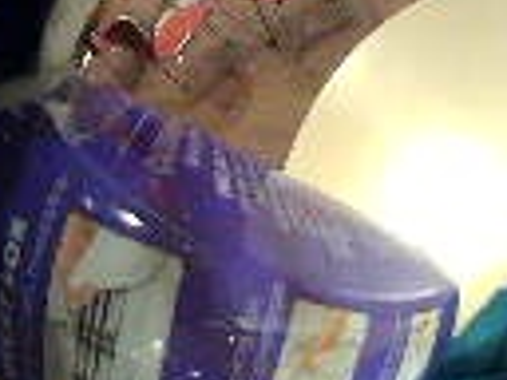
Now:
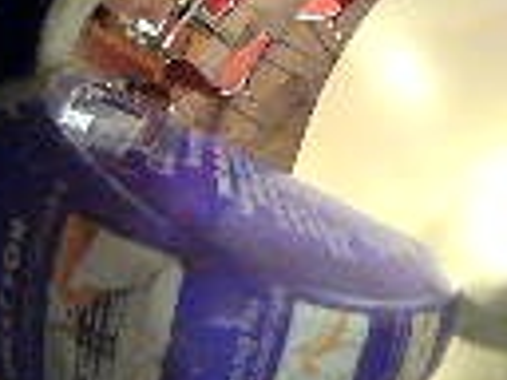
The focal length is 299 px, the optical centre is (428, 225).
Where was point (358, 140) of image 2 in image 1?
[327, 176]
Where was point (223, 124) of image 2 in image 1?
[147, 80]
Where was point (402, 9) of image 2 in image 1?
[359, 77]
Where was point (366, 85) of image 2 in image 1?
[332, 136]
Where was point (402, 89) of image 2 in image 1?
[356, 147]
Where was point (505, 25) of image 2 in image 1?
[423, 117]
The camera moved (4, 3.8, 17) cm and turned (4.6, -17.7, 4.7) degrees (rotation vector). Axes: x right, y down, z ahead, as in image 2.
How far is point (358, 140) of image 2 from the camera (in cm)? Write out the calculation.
Same point in image 1: (327, 176)
Lens distortion: small
With the camera's turn undone = (327, 176) rotated by (-4.6, 17.7, -4.7) degrees = (421, 207)
Parallax in y = 207 − 140 = 67 px
Pixels from centre = 207 − 225 = -18 px
Depth = (focal length × move down − pixels from centre × move ahead) / parallax = (299 × 3.8 − (-18) × 17) / 67 = (1136.2 − (-306)) / 67 = 1442.2 / 67 = 21.5 cm
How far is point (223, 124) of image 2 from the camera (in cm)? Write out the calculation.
Same point in image 1: (147, 80)
Lens distortion: too large to triangulate
Depth ≈ 215.4 cm
